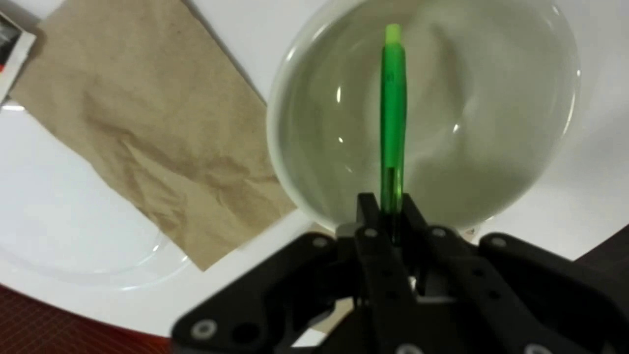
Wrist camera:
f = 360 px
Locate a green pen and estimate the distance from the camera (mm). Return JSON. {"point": [393, 98], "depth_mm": 149}
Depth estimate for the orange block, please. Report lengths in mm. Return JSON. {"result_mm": null}
